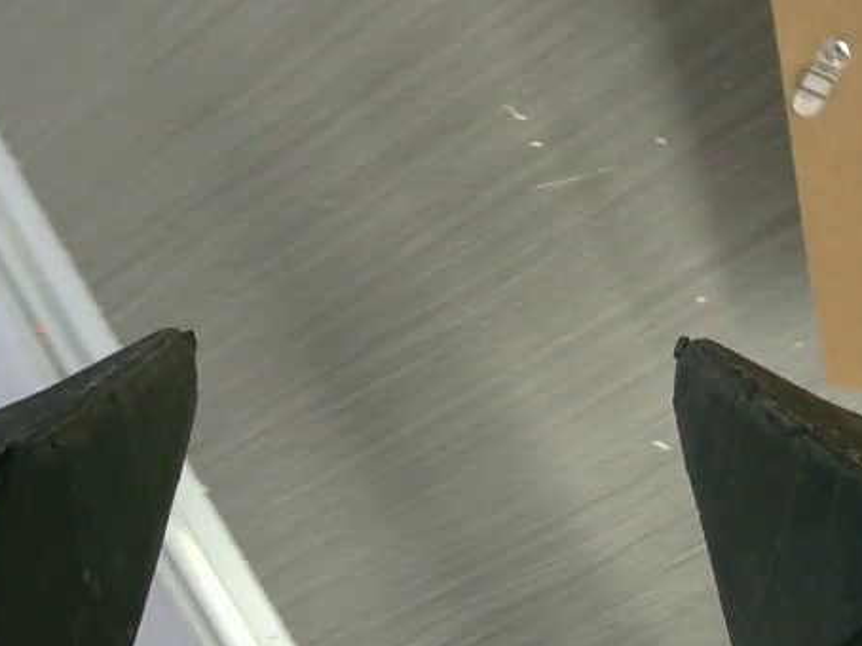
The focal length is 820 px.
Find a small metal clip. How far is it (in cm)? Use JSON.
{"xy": [817, 80], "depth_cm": 21.9}
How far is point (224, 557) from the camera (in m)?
0.457
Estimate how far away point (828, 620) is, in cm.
8.9
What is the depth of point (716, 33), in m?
0.357
